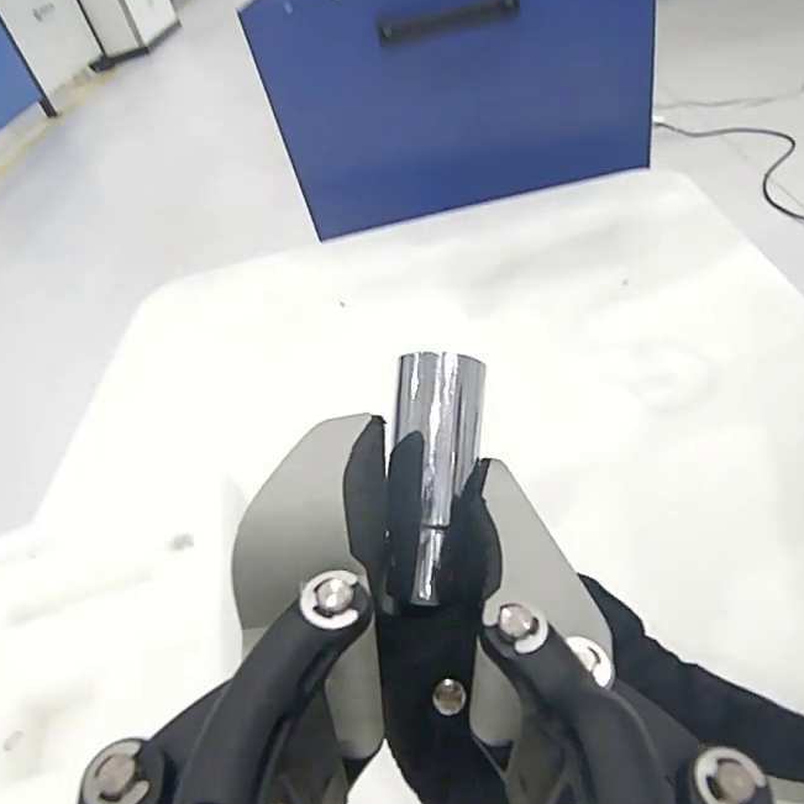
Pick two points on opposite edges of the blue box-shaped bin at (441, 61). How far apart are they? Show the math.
Actual span ≈ 39.8 cm
Edges: (269, 100), (653, 13)
Span in the image = √((653 − 269)² + (100 − 13)²) = 394 px
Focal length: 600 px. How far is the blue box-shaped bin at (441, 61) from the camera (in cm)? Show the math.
Distance = focal length × actual span ÷ span in the image = 600 × 39.8 ÷ 394 = 60.6 cm
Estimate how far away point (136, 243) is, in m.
2.311
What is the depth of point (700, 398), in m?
0.384
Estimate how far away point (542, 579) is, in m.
0.100
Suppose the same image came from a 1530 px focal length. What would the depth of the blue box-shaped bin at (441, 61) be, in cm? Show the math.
Distance = focal length × actual span ÷ span in the image = 1530 × 39.8 ÷ 394 = 154.6 cm
